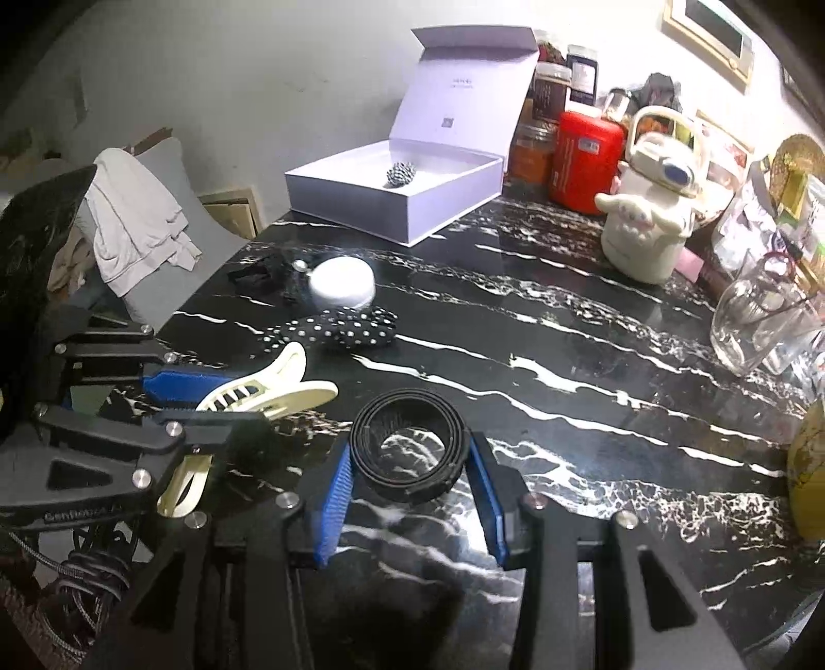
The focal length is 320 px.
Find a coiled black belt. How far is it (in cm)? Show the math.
Location: (408, 408)
Edge pixels: (364, 479), (456, 411)
Size in pixels = √((456 - 364)² + (479 - 411)²) = 114 px
Physical size ≈ 4.0 cm
Depth = focal length × physical size / size in pixels = 320 × 4.0 / 114 = 11.2 cm
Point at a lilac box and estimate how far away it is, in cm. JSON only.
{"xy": [457, 119], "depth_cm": 39.5}
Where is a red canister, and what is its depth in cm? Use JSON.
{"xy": [588, 150], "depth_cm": 31.4}
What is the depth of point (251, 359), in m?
0.222
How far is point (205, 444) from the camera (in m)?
0.105
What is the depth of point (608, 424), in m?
0.177
